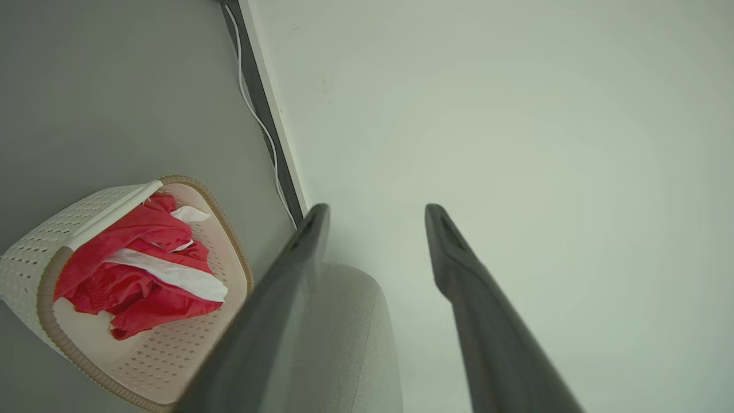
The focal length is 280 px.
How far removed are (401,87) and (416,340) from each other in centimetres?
93.5

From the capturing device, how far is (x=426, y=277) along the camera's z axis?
844mm

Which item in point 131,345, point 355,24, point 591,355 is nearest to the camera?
point 131,345

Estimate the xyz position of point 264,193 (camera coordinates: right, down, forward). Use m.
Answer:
(-0.248, -0.013, 0.680)

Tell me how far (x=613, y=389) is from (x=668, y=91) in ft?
3.488

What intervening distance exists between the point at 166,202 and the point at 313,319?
378 mm

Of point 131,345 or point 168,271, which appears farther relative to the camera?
point 131,345

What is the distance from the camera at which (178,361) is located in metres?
0.384

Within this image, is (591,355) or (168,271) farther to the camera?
(591,355)

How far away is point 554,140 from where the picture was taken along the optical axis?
52.5 centimetres

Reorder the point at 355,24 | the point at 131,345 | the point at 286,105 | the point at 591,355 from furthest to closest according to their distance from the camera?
the point at 591,355
the point at 286,105
the point at 355,24
the point at 131,345

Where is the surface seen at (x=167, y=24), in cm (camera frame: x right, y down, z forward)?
(-30.3, -26.4, 41.2)

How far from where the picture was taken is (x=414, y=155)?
0.620 m

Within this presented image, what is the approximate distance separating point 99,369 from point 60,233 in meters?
0.129

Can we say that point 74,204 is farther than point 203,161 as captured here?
No

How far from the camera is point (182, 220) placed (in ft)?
1.181

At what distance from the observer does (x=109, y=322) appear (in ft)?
1.109

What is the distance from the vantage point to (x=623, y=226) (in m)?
0.595

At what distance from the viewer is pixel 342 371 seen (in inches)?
20.28

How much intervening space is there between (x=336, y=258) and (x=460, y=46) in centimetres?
66.1

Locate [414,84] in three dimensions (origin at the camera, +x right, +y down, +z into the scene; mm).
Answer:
(90, -215, 529)

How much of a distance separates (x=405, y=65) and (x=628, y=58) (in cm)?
35.3

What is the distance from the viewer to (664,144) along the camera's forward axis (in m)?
0.480
